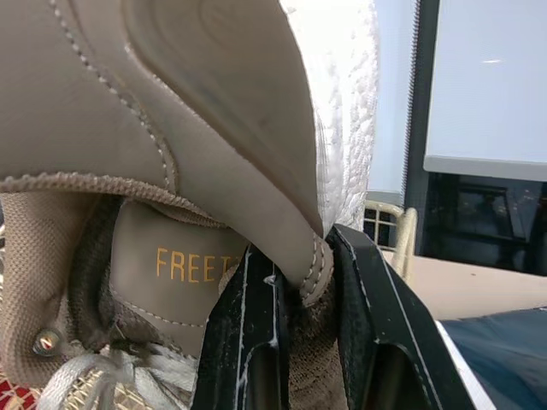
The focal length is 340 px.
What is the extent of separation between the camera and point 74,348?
0.332 ft

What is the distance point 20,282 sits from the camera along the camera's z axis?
89mm

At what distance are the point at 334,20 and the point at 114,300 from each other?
0.104 m

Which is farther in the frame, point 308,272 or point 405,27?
point 405,27

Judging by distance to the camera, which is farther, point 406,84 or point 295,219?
point 406,84

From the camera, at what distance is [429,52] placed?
0.569 m

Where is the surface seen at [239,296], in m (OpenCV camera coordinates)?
(-0.006, 0.017, 0.064)

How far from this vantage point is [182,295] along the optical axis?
0.094 meters

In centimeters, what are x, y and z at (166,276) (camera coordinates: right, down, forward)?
(-3.0, 1.9, 9.3)

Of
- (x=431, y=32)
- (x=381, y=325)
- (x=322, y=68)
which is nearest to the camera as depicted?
(x=381, y=325)

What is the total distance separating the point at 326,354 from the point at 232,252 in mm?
35

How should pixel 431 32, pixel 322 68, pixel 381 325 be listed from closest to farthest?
pixel 381 325 < pixel 322 68 < pixel 431 32

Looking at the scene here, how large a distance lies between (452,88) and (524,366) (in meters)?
0.472

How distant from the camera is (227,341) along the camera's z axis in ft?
0.198

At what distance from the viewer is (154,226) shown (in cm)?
9.0

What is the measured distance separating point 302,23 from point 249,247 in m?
0.057

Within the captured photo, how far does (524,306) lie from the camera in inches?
13.93

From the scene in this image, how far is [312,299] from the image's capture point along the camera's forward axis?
0.247ft

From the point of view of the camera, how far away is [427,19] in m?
0.550

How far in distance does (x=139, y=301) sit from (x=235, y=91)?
0.069m

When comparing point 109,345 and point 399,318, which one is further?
point 109,345

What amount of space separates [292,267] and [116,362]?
70 millimetres

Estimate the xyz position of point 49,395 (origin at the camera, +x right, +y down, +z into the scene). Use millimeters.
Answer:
(-60, 50, 89)
